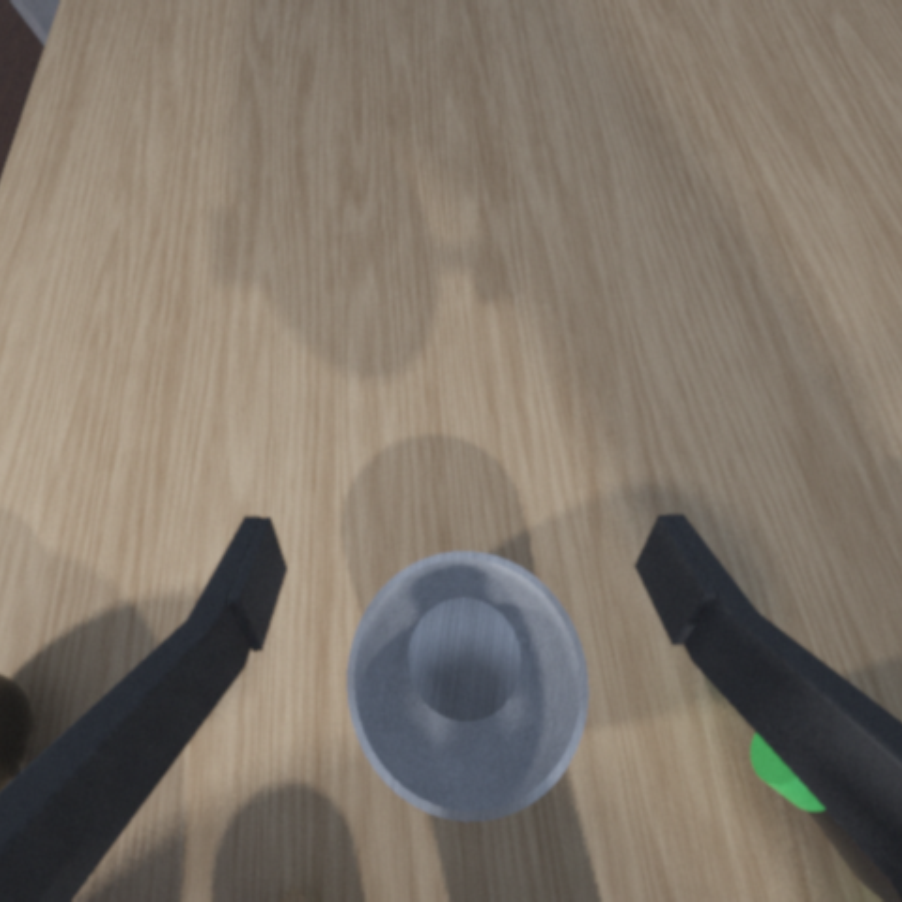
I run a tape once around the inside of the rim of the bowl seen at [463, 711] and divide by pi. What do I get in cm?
8 cm.
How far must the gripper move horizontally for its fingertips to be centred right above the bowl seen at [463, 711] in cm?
4 cm.
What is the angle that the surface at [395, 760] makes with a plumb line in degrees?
6 degrees.
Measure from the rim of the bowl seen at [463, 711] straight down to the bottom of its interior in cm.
4 cm.
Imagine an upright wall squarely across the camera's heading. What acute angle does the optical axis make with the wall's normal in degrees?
72 degrees.
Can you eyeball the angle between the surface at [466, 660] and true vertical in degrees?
90 degrees.
